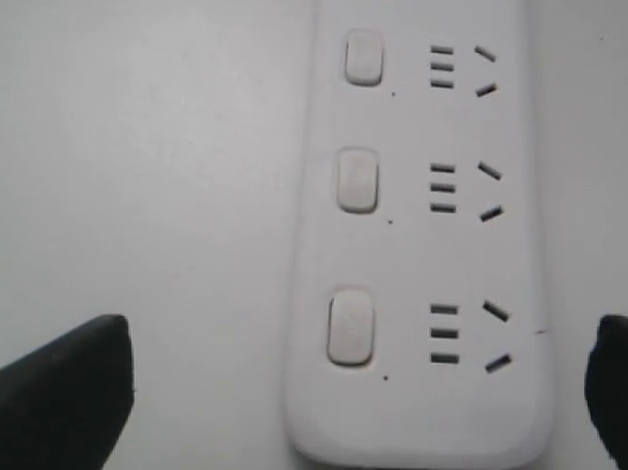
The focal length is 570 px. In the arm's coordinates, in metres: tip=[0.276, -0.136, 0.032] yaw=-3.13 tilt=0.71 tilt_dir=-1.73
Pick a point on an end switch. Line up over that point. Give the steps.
End switch: pixel (349, 327)
Where the gripper would land: (353, 385)
Error right in the picture ≈ -0.001 m
Error up in the picture ≈ 0.014 m
Picture right, in the arm's axes = (cos(yaw), sin(yaw)) = (cos(-3.13), sin(-3.13)) = (-1.000, -0.012)
Picture up, in the arm's axes = (-sin(yaw), cos(yaw)) = (0.012, -1.000)
Move = error right × picture right + error up × picture up = -0.001 × (-1.000, -0.012) + 0.014 × (0.012, -1.000) = (0.001, -0.014) m
New position = tip + move = (0.276, -0.136) + (0.001, -0.014) = (0.277, -0.150) m
Distance to move = √(0.001² + (-0.014)²) = 0.014 m
Lined up before the move (within 0.02 m)? 0.014 < 0.02, so yes
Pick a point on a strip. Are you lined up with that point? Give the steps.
Strip: pixel (421, 265)
Where the gripper would land: (353, 385)
Error right in the picture ≈ 0.018 m
Error up in the picture ≈ 0.032 m
Picture right, in the arm's axes = (cos(yaw), sin(yaw)) = (cos(-3.13), sin(-3.13)) = (-1.000, -0.012)
Picture up, in the arm's axes = (-sin(yaw), cos(yaw)) = (0.012, -1.000)
Move = error right × picture right + error up × picture up = 0.018 × (-1.000, -0.012) + 0.032 × (0.012, -1.000) = (-0.018, -0.032) m
New position = tip + move = (0.276, -0.136) + (-0.018, -0.032) = (0.258, -0.168) m
Distance to move = √((-0.018)² + (-0.032)²) = 0.037 m
Lined up (within 0.02 m)? 0.037 ≥ 0.02, so no
